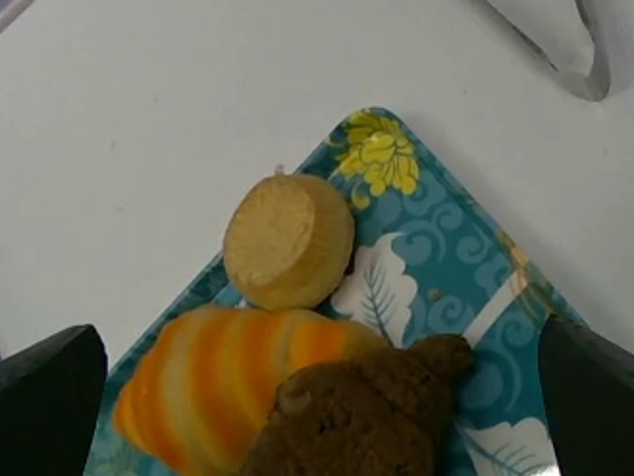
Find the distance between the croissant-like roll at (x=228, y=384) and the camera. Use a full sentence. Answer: The croissant-like roll at (x=228, y=384) is at a depth of 13.0 inches.
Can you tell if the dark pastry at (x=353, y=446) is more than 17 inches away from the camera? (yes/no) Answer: No
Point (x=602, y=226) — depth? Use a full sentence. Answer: The camera's distance to point (x=602, y=226) comes out to 11.7 inches.
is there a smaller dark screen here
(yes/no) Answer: No
